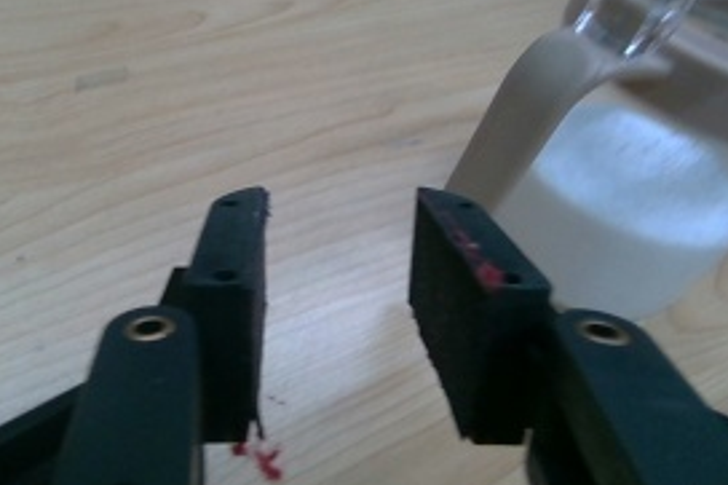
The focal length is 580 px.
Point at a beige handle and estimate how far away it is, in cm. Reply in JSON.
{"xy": [560, 68], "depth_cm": 13.0}
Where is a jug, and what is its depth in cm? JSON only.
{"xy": [707, 65], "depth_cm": 12.9}
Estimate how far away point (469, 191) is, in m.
0.156
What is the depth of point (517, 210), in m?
0.184
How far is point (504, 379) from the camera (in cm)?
7.5
